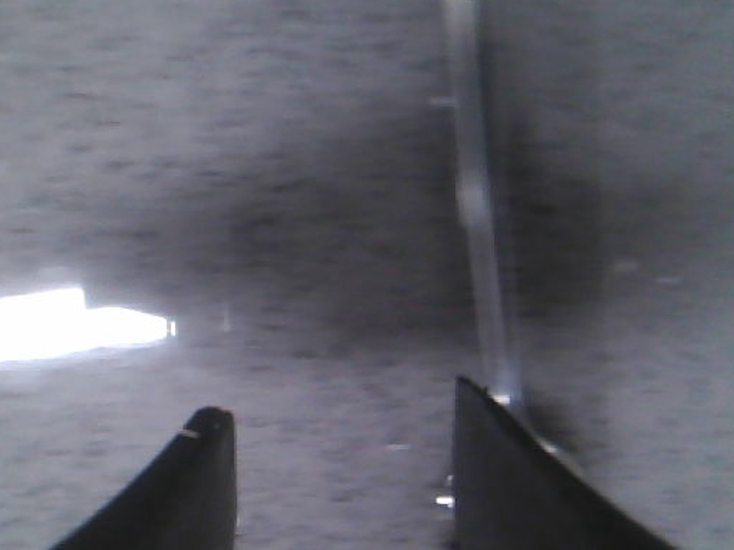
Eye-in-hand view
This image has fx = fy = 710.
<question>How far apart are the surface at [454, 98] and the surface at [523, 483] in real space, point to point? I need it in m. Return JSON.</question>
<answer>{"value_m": 0.103}</answer>
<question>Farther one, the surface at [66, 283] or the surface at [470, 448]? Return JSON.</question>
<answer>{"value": "surface at [66, 283]"}</answer>
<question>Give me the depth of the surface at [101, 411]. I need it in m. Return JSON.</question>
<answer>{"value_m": 0.170}</answer>
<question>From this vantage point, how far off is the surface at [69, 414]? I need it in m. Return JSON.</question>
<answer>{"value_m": 0.169}</answer>
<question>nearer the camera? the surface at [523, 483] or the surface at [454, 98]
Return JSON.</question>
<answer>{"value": "surface at [523, 483]"}</answer>
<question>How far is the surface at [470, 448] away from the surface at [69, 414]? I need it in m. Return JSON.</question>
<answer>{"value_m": 0.108}</answer>
